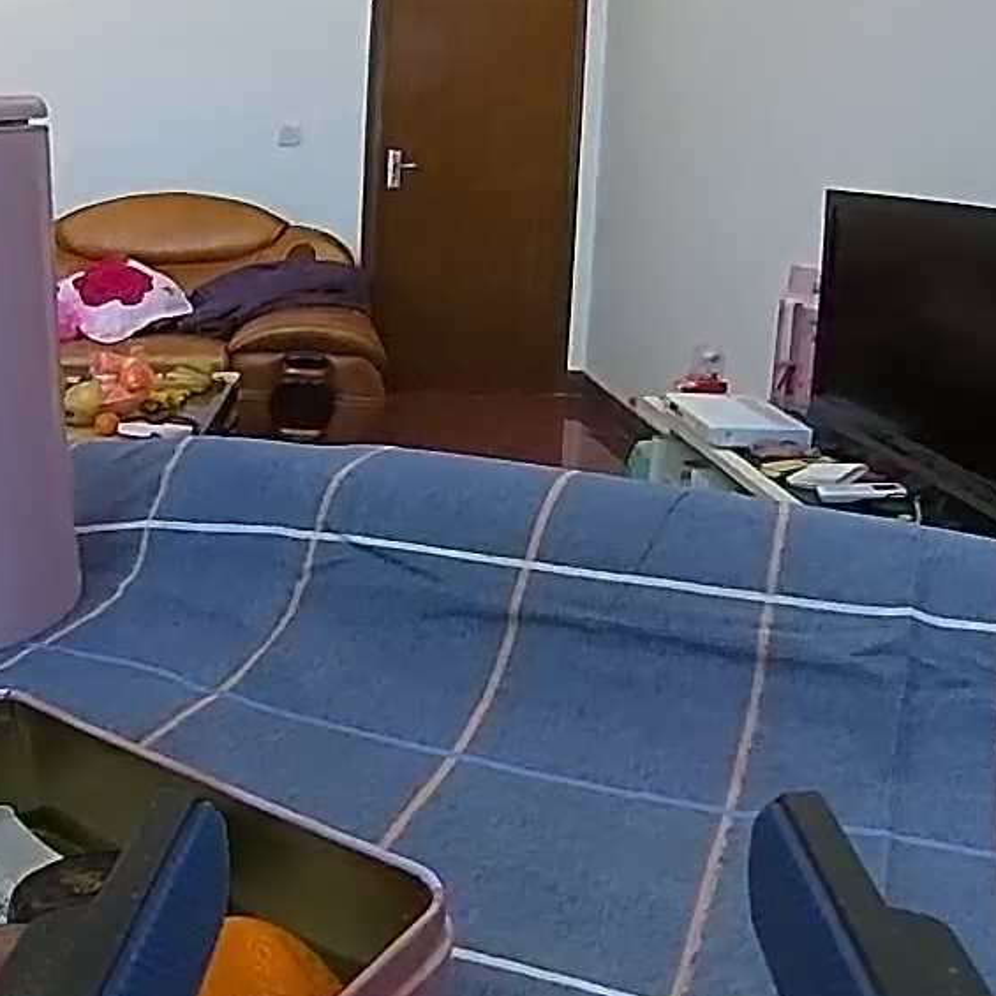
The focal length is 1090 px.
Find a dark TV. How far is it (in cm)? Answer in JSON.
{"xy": [956, 339], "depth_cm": 165.5}
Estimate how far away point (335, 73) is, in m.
4.00
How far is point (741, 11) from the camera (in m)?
2.81
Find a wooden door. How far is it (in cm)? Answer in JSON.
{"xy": [478, 143], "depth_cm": 420.3}
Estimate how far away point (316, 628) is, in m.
0.41
